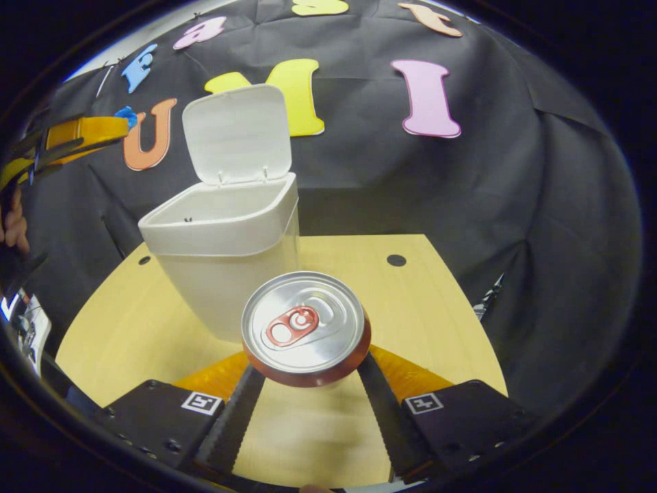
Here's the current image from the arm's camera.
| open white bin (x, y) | (227, 232) |
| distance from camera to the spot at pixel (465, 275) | 701 mm |
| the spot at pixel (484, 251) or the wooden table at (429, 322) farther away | the spot at pixel (484, 251) |
